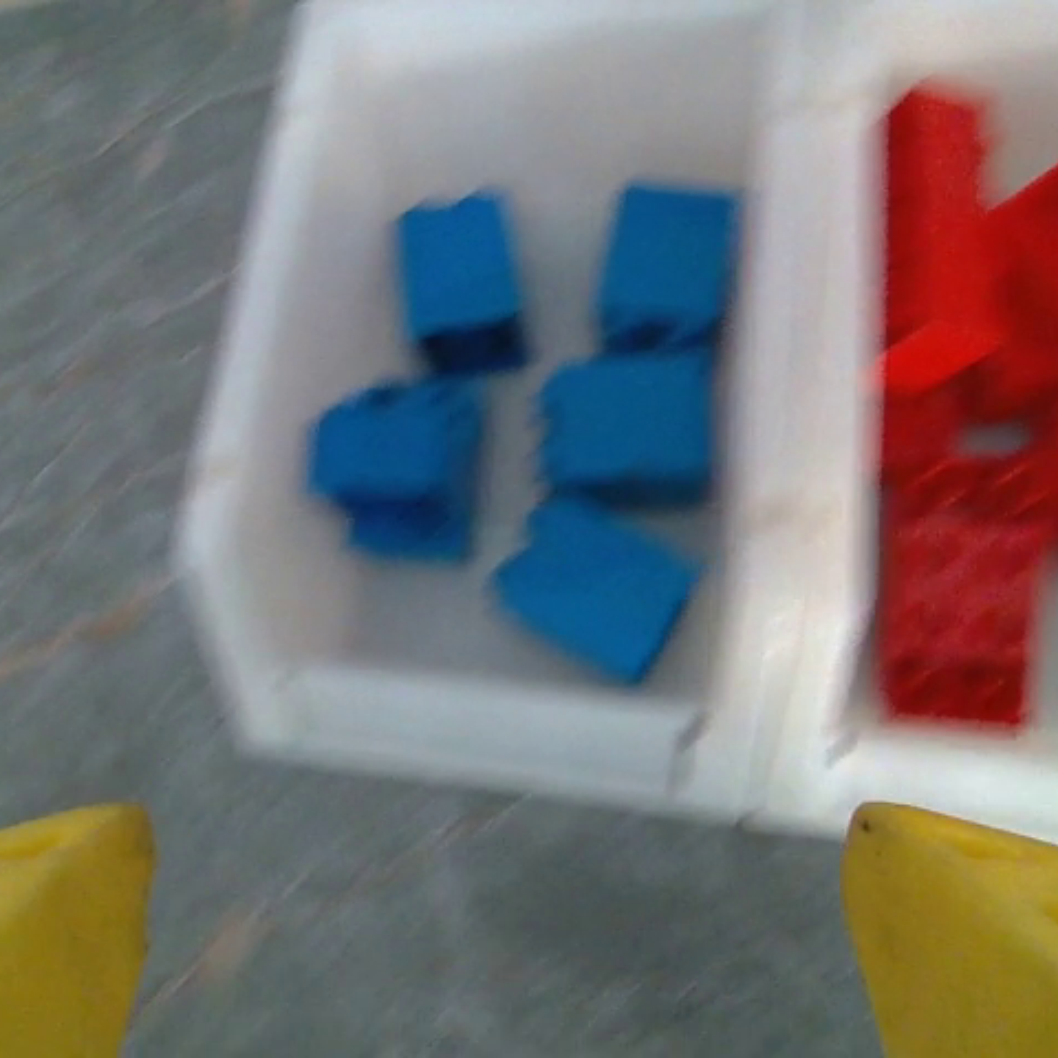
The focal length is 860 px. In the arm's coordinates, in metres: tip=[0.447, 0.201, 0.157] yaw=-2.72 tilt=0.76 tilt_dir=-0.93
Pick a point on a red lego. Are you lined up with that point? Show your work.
Red lego: at (940, 314)
Where the gripper would land if lowered straight down: (602, 805)
Offset right in the image ≈ 0.079 m
Offset up in the image ≈ 0.100 m
Image right, in the arm's axes = (cos(yaw), sin(yaw)) = (cos(-2.72), sin(-2.72)) = (-0.912, -0.409)
Image up, in the arm's axes = (-sin(yaw), cos(yaw)) = (0.409, -0.912)
Move = offset right × image right + offset up × image up = 0.079 × (-0.912, -0.409) + 0.100 × (0.409, -0.912) = (-0.031, -0.124) m
New position = tip + move = (0.447, 0.201) + (-0.031, -0.124) = (0.416, 0.077) m
Length of the move = √((-0.031)² + (-0.124)²) = 0.128 m
Lined up (within 0.02 m)? 0.128 ≥ 0.02, so no
